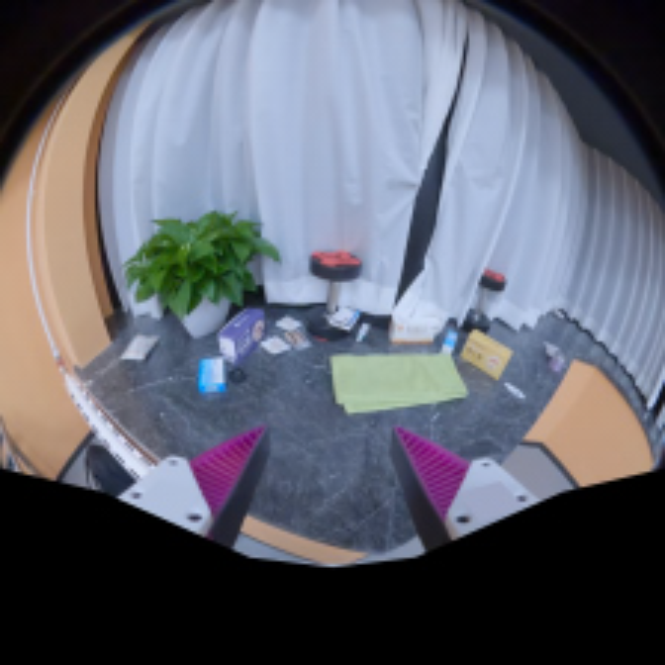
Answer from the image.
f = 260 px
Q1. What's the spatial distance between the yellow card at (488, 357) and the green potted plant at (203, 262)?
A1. 92.0 cm

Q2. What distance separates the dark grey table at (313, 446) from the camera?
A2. 53.3 cm or so.

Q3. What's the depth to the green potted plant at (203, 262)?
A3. Somewhere near 59.2 cm.

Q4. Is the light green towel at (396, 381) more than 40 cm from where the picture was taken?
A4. Yes.

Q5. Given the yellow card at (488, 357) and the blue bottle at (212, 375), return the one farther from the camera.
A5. The yellow card is further away.

